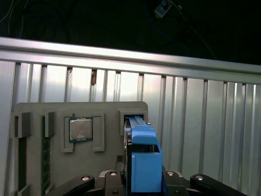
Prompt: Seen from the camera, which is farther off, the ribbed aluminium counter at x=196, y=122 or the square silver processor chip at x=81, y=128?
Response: The ribbed aluminium counter.

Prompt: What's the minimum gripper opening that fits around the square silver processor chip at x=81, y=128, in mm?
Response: 32 millimetres.

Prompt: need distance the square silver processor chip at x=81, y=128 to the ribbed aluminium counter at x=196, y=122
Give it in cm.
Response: 19.9 centimetres.

